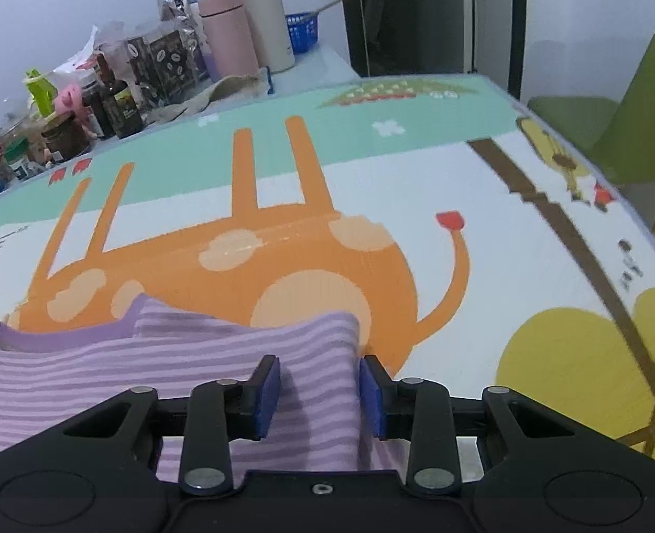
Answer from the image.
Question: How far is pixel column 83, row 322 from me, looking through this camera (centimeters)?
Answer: It's roughly 24.4cm from the lens.

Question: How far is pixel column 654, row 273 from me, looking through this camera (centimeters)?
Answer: It's roughly 24.1cm from the lens.

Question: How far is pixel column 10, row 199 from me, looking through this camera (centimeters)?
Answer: It's roughly 46.4cm from the lens.

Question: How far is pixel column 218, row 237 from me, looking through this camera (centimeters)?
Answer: It's roughly 30.1cm from the lens.

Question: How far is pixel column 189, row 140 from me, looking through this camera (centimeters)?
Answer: It's roughly 44.3cm from the lens.

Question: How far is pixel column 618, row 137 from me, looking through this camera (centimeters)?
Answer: It's roughly 74.9cm from the lens.

